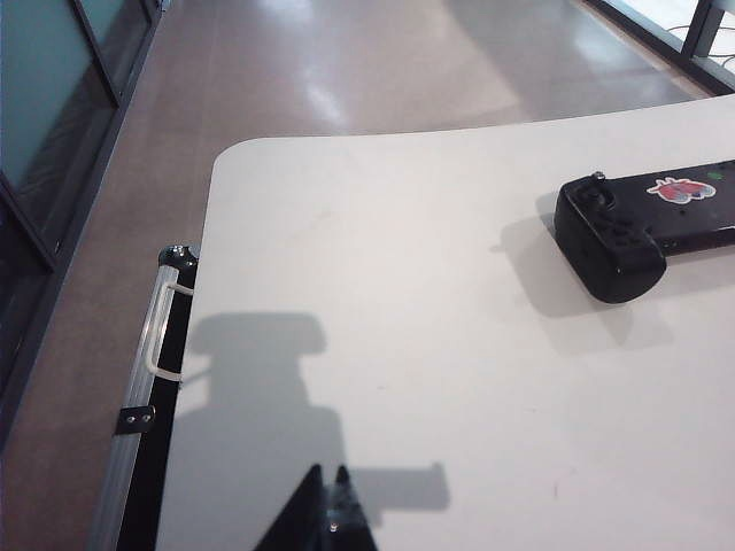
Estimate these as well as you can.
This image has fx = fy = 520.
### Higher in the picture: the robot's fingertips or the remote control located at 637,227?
the remote control located at 637,227

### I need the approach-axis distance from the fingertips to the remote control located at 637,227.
about 10.9 inches

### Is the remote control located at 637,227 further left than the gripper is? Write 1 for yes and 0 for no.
0

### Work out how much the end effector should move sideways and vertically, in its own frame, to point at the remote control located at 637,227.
right 7.5 inches, down 2.7 inches

